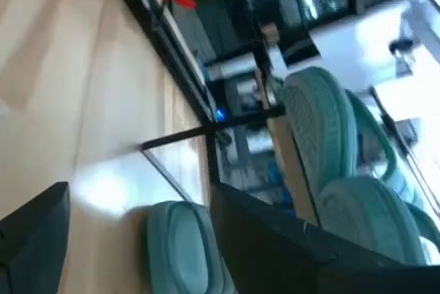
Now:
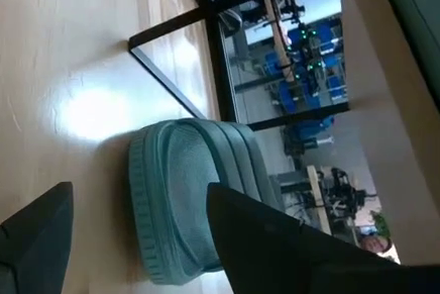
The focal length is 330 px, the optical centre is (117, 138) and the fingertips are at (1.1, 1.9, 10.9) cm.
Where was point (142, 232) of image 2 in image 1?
[154, 276]
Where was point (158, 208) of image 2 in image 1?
[165, 259]
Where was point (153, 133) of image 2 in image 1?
[162, 208]
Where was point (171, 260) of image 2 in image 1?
[171, 292]
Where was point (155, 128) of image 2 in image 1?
[163, 205]
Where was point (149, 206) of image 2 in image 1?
[160, 257]
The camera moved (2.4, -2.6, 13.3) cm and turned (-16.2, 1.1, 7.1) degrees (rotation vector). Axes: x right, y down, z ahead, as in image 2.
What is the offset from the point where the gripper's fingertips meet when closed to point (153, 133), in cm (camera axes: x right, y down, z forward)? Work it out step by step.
Same point in image 1: (162, 208)
Lens distortion: small
With the camera's turn undone = (162, 208) rotated by (16.2, -1.1, -7.1) degrees = (157, 108)
Shift in y = 108 - 133 = -25 px
Pixels from centre = 108 - 138 = -30 px
Depth = (focal length · move down - pixels from centre · move ahead) / shift = (330 · (-2.6) - (-30) · 13.3) / (-25) = (-858 - (-399)) / (-25) = -459 / (-25) = 18.4 cm
Right of the camera = (x - centre x) · depth / focal length = (153 - 117) · 18.4 / 330 = 2.0 cm
Down from the camera = (y - centre y) · depth / focal length = (133 - 138) · 18.4 / 330 = -0.3 cm
Offset = (right, down, depth) - fingertips = (2.0, -0.3, 18.4) - (1.1, 1.9, 10.9) = (0.9, -2.2, 7.5) cm
Between the fingers? no
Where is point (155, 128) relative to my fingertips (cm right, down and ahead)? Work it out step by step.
Same point in image 1: (163, 205)
Lens distortion: small
With the camera's turn undone = (163, 205) rotated by (16.2, -1.1, -7.1) degrees = (158, 105)
Shift in y = 105 - 128 = -23 px
Pixels from centre = 105 - 138 = -33 px
Depth = (focal length · move down - pixels from centre · move ahead) / shift = (330 · (-2.6) - (-33) · 13.3) / (-23) = (-858 - (-438.9)) / (-23) = -419.1 / (-23) = 18.2 cm
Right of the camera = (x - centre x) · depth / focal length = (155 - 117) · 18.2 / 330 = 2.1 cm
Down from the camera = (y - centre y) · depth / focal length = (128 - 138) · 18.2 / 330 = -0.6 cm
Offset = (right, down, depth) - fingertips = (2.1, -0.6, 18.2) - (1.1, 1.9, 10.9) = (1.0, -2.5, 7.3) cm
Between the fingers? no
